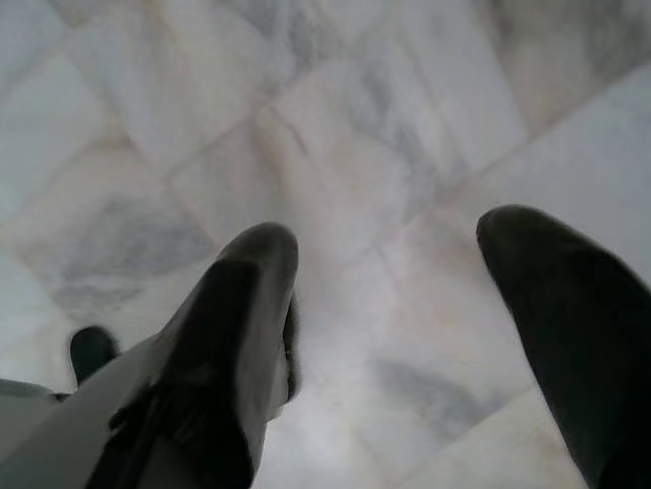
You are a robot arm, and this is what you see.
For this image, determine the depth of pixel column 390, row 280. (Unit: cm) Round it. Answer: About 66 cm.
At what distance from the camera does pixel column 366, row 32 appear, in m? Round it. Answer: 0.66 m.
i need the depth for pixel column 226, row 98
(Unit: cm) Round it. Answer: Maybe 66 cm.
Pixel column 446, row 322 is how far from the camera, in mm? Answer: About 666 mm from the camera.
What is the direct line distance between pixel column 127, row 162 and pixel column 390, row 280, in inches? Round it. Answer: About 18 in apart.
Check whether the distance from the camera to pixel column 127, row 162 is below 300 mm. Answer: no
